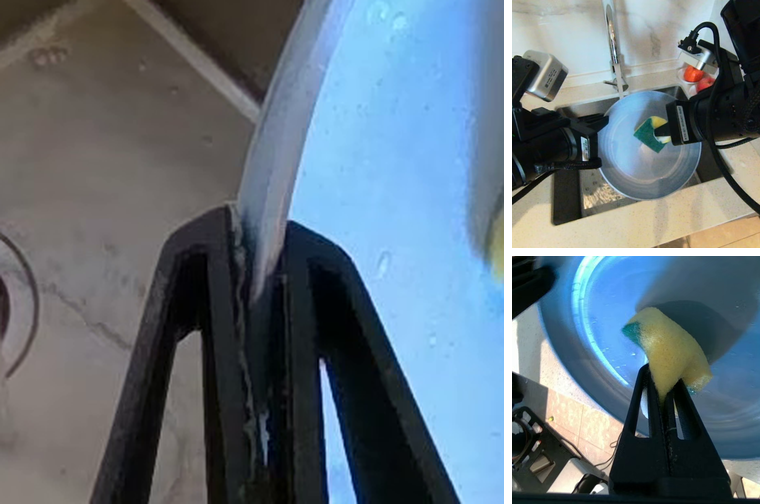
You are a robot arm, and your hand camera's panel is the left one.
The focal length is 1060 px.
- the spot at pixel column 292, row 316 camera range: 4.3in
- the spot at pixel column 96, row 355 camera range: 23.4in
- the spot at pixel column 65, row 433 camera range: 22.5in
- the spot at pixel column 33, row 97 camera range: 26.0in
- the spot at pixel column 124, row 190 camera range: 25.5in
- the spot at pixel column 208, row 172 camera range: 26.2in
